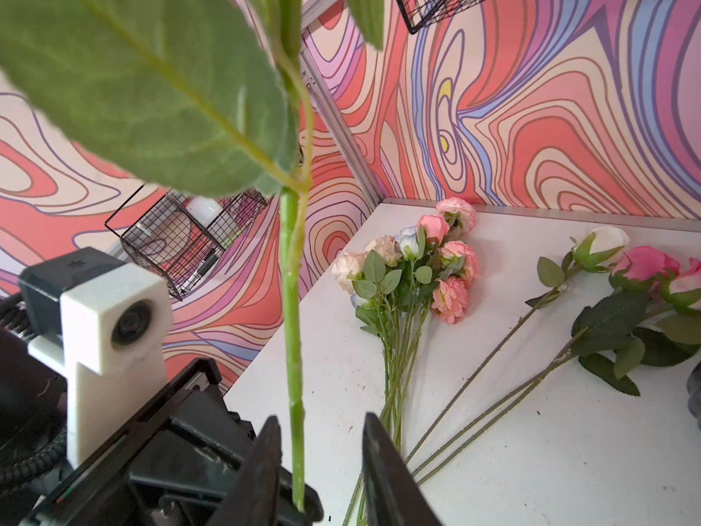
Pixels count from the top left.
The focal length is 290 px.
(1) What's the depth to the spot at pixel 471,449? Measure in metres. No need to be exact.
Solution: 0.39 m
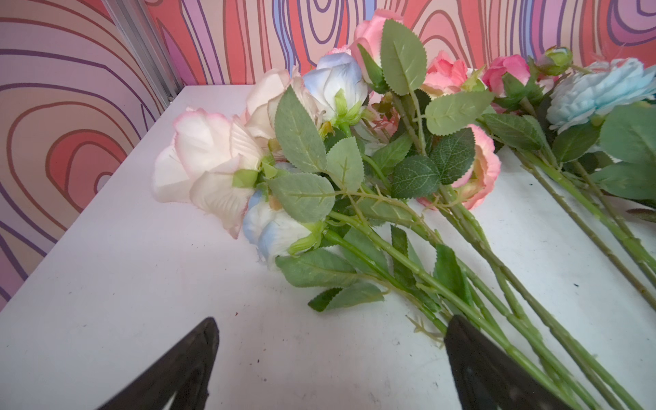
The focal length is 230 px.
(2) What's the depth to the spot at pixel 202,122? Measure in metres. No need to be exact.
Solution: 0.14 m
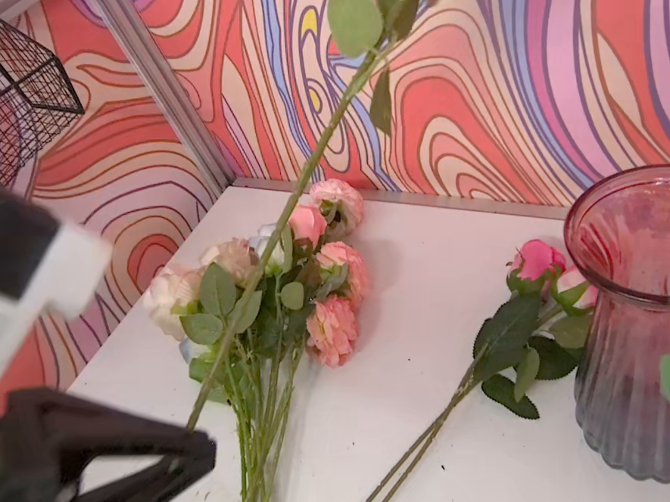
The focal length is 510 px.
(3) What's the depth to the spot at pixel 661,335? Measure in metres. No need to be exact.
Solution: 0.29 m
